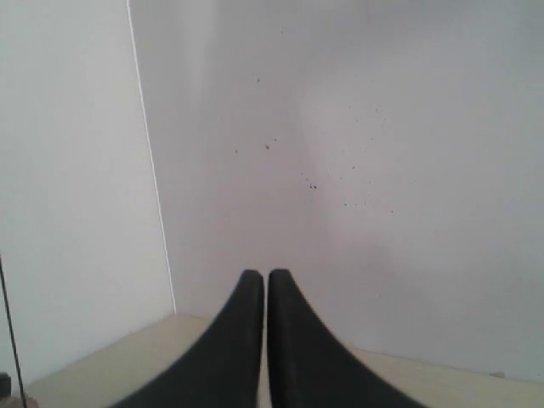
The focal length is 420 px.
### Give me the range from the camera to point (296, 61). I need it in cm. Just the number.
74.1

### Which one is more distant from the lens: point (298, 348) or point (68, 127)?
point (68, 127)

### Quick one: point (160, 193) nearer the lens than point (447, 246)? Reply YES or NO.
NO.

### Would you say point (489, 167) is behind point (209, 276), depth-wise, from the camera's view? Reply YES or NO.
NO.

